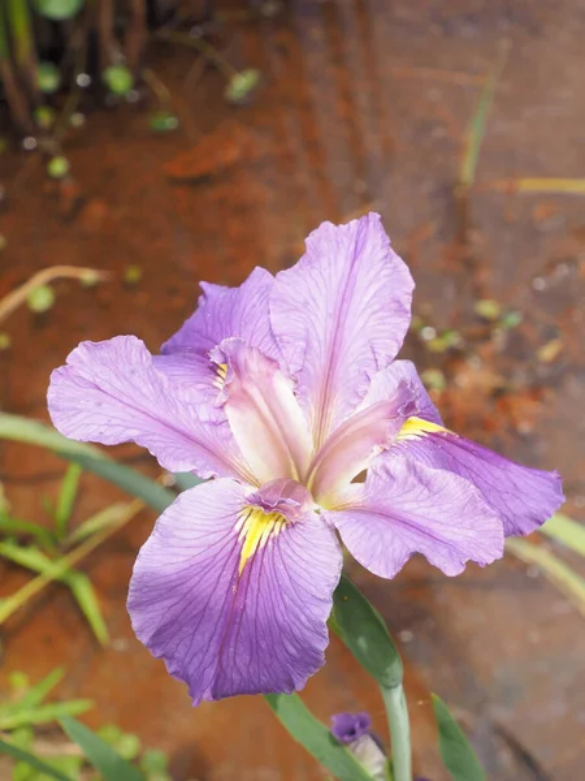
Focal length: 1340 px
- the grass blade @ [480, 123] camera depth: 54 cm
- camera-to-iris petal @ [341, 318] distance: 29 cm
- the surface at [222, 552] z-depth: 26 cm
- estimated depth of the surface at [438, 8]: 68 cm
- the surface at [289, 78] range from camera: 67 cm
